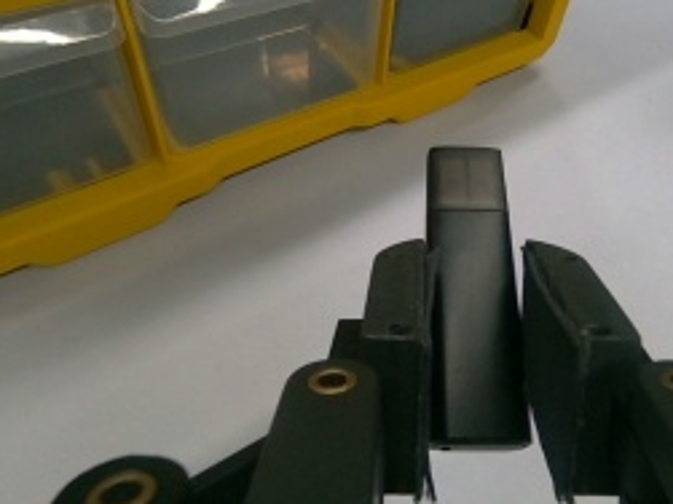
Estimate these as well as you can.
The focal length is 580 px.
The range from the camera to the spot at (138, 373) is 24 cm.
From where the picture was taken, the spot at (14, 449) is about 22 cm away.
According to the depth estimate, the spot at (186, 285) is 26 cm from the camera.
